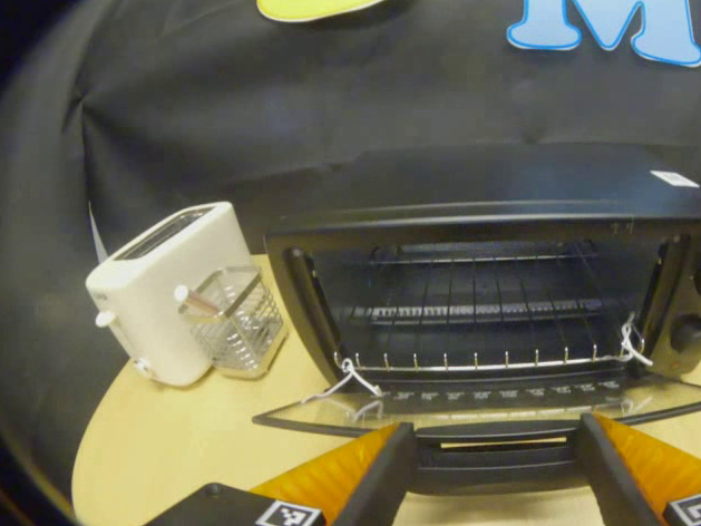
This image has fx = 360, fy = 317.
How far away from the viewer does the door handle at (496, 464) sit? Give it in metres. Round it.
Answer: 0.13 metres.
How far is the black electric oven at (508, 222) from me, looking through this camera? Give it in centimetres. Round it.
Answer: 18 centimetres.
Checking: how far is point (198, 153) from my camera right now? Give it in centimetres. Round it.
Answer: 61 centimetres.
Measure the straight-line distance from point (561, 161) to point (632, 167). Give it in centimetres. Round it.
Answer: 7 centimetres.
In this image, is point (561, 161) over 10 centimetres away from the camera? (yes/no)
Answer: Yes.
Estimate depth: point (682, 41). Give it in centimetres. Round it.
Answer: 27 centimetres.
